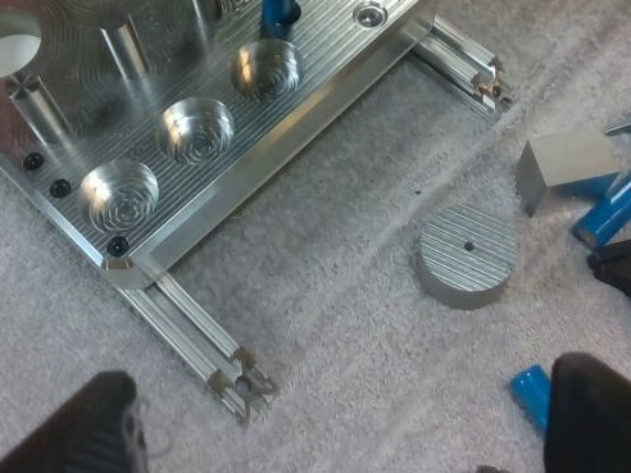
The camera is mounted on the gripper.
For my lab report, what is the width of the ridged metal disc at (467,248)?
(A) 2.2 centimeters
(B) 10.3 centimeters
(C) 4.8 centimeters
C
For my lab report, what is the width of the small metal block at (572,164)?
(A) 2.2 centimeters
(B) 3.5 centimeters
B
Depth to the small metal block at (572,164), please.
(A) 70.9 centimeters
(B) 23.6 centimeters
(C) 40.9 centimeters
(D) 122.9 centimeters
C
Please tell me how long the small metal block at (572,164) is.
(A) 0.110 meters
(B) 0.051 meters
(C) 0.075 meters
B
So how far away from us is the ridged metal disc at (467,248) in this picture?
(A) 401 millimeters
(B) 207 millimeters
A
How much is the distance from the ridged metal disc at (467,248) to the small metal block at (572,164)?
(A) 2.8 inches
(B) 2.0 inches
A
